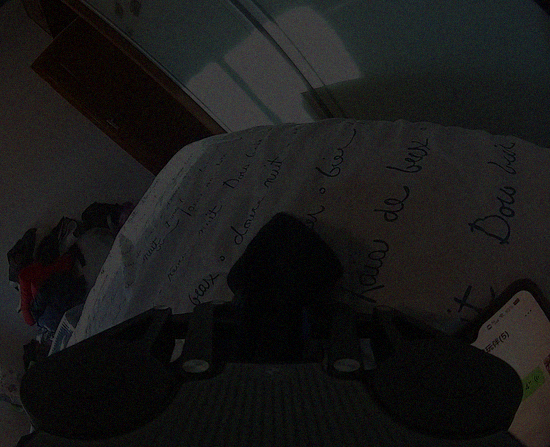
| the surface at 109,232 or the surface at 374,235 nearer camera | The surface at 374,235. |
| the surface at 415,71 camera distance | 460 millimetres. |
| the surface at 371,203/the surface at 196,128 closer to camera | The surface at 371,203. |
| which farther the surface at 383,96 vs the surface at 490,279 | The surface at 383,96. |
